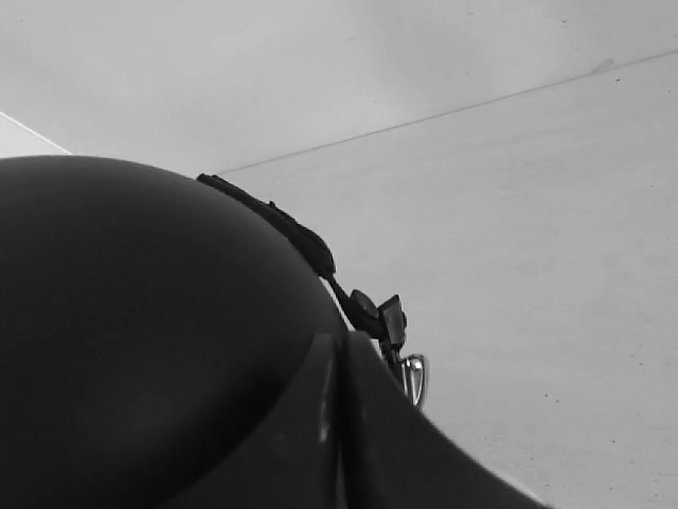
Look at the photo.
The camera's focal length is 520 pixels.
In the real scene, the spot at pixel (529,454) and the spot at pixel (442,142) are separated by 343 millimetres, point to point.
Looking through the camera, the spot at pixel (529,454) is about 368 millimetres away.
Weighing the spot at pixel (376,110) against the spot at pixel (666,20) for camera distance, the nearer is the spot at pixel (666,20).
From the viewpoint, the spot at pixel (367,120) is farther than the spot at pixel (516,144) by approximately 106 millimetres.
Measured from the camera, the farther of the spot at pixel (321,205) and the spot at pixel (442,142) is the spot at pixel (321,205).
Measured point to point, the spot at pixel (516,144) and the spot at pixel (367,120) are 184 millimetres apart.
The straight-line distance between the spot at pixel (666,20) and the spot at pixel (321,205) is 410 millimetres.
